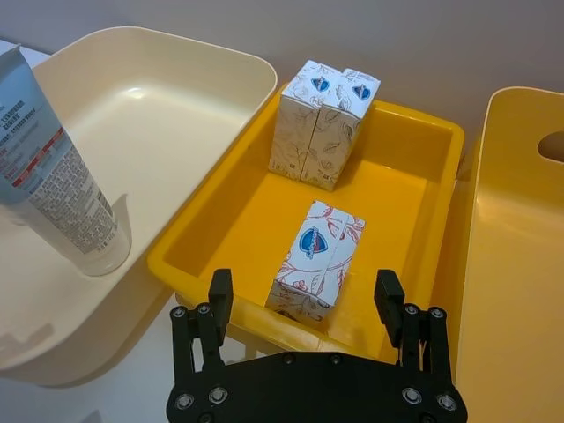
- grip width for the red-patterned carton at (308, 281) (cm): 3
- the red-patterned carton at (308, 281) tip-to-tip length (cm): 7
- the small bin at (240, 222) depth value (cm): 33
